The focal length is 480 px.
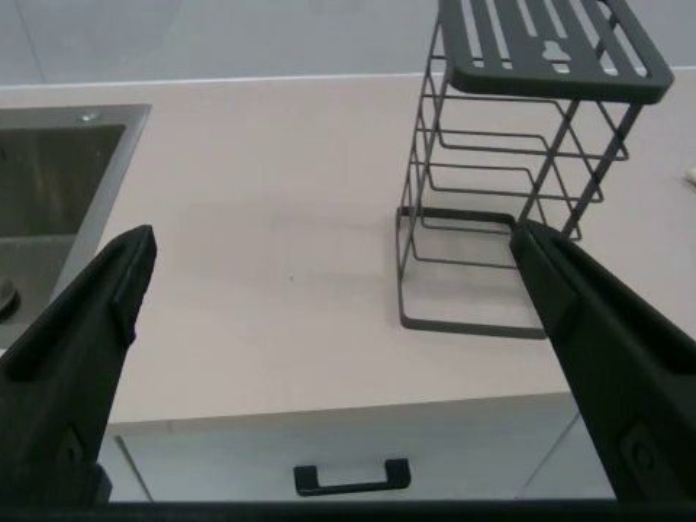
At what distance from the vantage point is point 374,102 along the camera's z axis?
26.83 inches

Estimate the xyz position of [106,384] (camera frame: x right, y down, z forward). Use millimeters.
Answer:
(-50, 26, 93)

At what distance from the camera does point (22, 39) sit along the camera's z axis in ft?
2.062

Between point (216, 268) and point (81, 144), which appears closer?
point (216, 268)

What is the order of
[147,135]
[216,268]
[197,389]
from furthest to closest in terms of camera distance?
1. [147,135]
2. [216,268]
3. [197,389]

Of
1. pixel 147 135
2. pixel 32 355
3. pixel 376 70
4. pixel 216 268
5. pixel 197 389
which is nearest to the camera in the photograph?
pixel 32 355

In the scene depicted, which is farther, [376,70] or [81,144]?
[376,70]

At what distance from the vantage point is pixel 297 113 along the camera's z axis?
2.089 ft

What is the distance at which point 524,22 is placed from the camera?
0.302m

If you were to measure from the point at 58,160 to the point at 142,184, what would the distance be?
0.638ft

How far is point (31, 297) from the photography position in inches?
22.39

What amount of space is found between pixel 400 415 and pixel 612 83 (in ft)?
0.756

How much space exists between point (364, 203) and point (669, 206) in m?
0.319

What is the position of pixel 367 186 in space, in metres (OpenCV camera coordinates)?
(0.019, -0.080, 0.517)

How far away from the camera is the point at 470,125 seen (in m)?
0.644

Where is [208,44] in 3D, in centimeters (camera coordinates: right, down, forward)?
(-20.6, -31.7, 67.9)

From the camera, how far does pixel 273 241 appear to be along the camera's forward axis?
43.8cm

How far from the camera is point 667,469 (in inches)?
3.17

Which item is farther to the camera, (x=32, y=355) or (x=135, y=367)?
(x=135, y=367)

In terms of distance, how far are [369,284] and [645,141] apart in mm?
464

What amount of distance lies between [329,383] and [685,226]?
404 millimetres

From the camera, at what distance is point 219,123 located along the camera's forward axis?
0.604m

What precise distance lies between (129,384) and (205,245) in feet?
0.498
